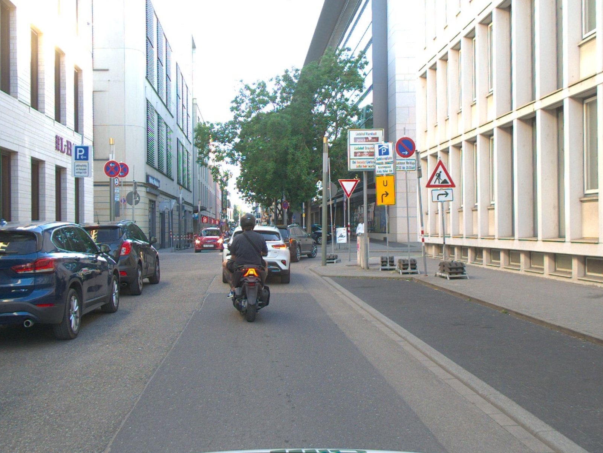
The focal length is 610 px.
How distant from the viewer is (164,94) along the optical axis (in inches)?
1945

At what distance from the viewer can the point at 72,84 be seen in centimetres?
2326

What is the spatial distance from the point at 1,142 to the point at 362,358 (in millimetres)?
13378

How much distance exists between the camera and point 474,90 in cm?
1984

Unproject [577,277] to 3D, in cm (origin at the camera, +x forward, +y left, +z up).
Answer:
(1350, -606, -106)

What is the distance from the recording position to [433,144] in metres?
23.8

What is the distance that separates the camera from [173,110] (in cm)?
5466

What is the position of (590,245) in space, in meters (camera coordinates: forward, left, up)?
(12.72, -5.96, -0.37)

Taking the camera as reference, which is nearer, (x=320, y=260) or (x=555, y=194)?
(x=555, y=194)

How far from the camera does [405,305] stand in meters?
11.7

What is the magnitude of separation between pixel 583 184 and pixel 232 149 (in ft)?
102

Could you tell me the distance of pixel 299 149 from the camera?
41454 mm

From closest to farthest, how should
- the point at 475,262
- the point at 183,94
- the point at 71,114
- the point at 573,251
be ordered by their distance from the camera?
the point at 573,251
the point at 475,262
the point at 71,114
the point at 183,94

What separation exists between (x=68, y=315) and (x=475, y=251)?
1468 cm

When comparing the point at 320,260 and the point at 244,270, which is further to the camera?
the point at 320,260

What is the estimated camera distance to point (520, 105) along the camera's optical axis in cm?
1604

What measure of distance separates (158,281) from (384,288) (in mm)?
6028

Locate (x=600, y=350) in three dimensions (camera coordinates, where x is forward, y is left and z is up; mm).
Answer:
(7267, -3523, -1392)

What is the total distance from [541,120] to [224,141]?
30.2 metres

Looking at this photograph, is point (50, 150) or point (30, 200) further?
point (50, 150)

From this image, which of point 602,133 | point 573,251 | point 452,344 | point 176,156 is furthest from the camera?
point 176,156

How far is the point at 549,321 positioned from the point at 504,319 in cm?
75

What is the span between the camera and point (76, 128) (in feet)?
81.5
